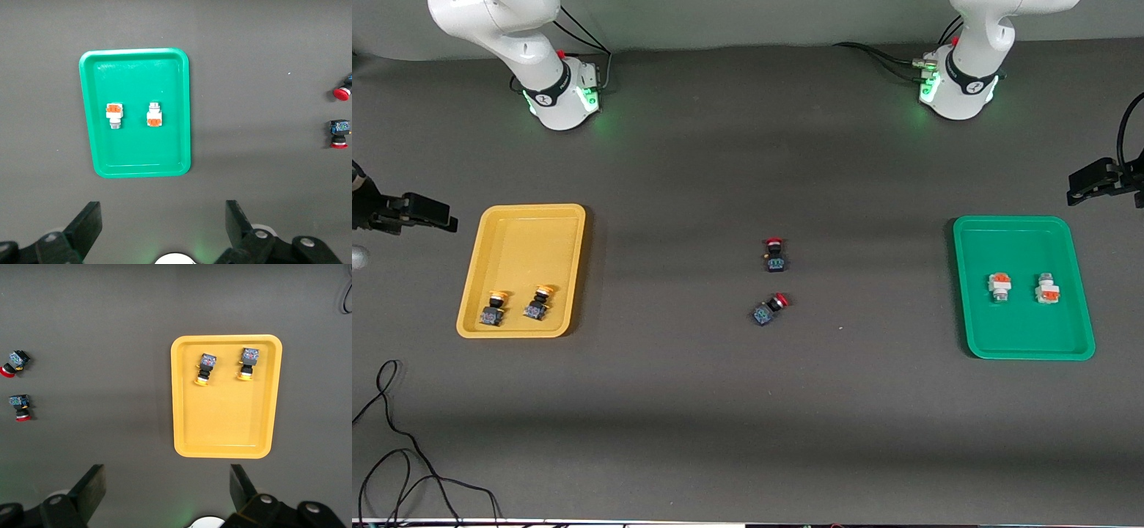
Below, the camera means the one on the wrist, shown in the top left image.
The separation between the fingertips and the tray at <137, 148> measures 44.3 cm.
